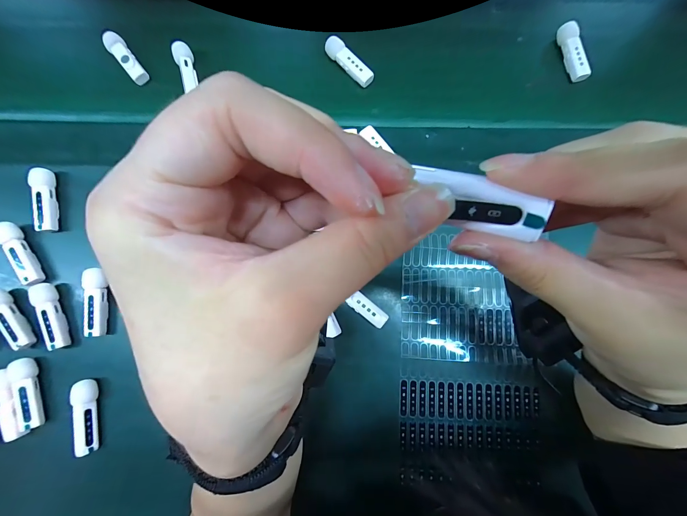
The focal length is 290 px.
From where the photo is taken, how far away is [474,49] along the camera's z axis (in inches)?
14.88

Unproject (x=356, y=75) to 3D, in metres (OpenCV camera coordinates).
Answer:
(0.014, -0.198, 0.320)

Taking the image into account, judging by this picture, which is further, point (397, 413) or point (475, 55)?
point (475, 55)

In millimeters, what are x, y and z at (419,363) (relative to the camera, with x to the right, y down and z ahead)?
(73, 102, 285)

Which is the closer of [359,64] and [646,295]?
[646,295]

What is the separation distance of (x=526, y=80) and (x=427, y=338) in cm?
30.9

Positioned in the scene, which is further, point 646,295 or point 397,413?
point 397,413

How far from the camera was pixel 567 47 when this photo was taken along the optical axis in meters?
0.324

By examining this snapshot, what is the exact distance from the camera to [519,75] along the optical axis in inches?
13.44

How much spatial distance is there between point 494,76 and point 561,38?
0.229 ft

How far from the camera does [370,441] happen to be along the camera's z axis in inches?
10.72

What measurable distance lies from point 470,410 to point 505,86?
1.193ft

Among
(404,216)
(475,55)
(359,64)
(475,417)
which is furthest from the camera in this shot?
(475,55)

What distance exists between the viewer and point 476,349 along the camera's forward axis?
11.05 inches

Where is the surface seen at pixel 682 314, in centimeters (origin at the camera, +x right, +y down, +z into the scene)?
(9.0, 1.5, 7.8)

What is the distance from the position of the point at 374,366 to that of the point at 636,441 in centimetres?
18.8

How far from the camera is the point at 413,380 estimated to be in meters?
0.284

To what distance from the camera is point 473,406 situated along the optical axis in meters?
0.281

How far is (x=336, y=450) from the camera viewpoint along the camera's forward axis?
268 mm

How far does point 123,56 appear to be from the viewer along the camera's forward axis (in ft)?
1.040

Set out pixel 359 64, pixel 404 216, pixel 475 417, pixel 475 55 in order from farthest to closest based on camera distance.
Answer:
pixel 475 55, pixel 359 64, pixel 475 417, pixel 404 216

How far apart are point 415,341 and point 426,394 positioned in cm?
5.1

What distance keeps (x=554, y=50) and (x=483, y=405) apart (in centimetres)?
39.3
